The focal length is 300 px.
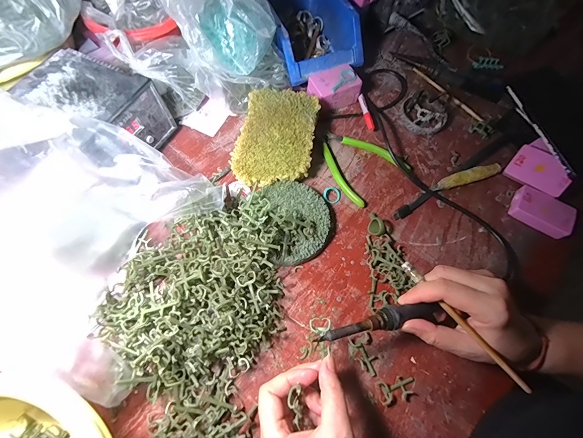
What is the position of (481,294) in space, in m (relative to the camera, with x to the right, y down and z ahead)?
(0.168, 0.067, 0.264)

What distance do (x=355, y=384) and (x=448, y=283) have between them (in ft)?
0.458

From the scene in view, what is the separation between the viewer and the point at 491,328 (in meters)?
0.261

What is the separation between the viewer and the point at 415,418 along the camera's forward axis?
11.69 inches

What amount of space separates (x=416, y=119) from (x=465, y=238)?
19.4 cm

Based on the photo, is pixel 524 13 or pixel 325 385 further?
pixel 524 13

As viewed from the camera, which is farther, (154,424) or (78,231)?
(78,231)

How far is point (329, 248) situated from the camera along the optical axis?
1.199 ft

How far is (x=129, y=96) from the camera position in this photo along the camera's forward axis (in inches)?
12.94

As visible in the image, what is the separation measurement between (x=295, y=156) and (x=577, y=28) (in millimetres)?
620

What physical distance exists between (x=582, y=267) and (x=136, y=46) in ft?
5.829

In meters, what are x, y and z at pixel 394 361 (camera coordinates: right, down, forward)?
(0.109, 0.152, 0.317)

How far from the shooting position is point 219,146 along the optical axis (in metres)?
0.419

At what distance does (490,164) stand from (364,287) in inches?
10.55

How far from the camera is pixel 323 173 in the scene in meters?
0.410

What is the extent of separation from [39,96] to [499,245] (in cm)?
56.9

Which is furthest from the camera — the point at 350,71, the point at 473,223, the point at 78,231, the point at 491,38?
the point at 491,38

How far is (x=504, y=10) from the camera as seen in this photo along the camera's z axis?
454mm

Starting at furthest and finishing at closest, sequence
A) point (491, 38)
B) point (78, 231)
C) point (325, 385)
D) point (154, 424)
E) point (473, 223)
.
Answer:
point (491, 38) > point (473, 223) > point (78, 231) > point (154, 424) > point (325, 385)

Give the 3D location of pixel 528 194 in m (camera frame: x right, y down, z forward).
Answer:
(0.308, -0.032, 0.388)

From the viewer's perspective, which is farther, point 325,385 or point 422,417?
point 422,417

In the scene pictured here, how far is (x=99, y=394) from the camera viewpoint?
254 millimetres

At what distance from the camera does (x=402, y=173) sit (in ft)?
1.343
